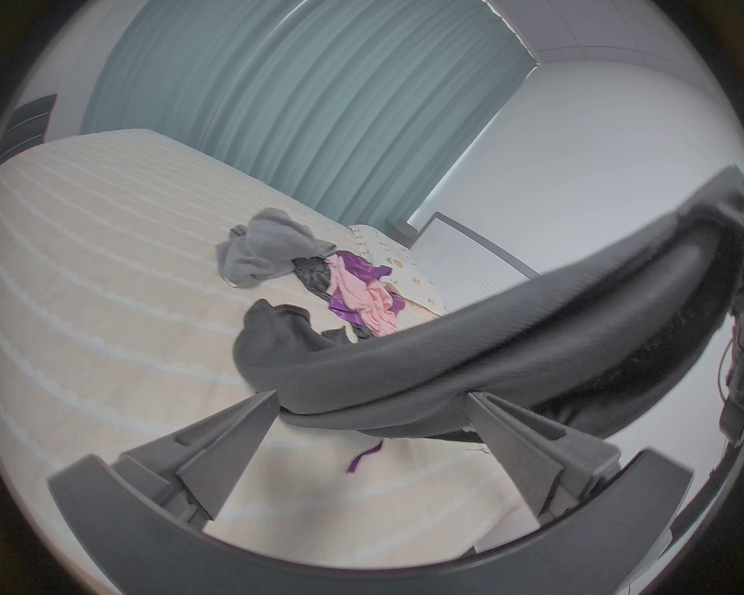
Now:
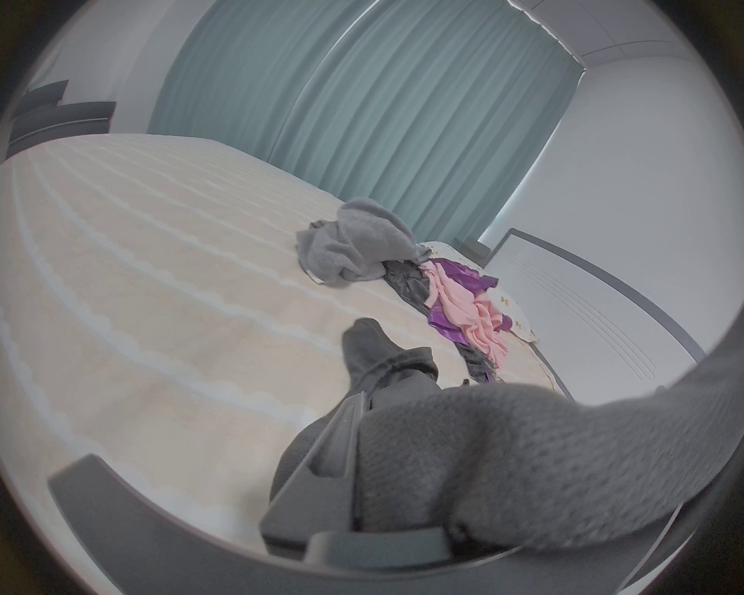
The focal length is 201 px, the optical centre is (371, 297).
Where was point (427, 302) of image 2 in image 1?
[328, 291]
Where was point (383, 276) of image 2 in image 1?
[292, 270]
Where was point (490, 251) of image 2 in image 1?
[416, 232]
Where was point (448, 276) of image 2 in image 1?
[346, 268]
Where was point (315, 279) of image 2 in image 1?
[231, 284]
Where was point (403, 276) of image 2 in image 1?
[309, 270]
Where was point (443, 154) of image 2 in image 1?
[375, 140]
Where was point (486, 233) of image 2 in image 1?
[415, 215]
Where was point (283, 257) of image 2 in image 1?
[206, 268]
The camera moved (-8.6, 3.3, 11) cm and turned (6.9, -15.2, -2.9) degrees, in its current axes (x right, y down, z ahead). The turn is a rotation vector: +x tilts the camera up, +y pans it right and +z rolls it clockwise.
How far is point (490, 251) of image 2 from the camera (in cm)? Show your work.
Match in image 1: (416, 232)
Lens distortion: too large to triangulate
Estimated depth ≈ 123.9 cm
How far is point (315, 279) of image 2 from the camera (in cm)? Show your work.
Match in image 1: (231, 284)
Lens distortion: too large to triangulate
Estimated depth ≈ 27.0 cm
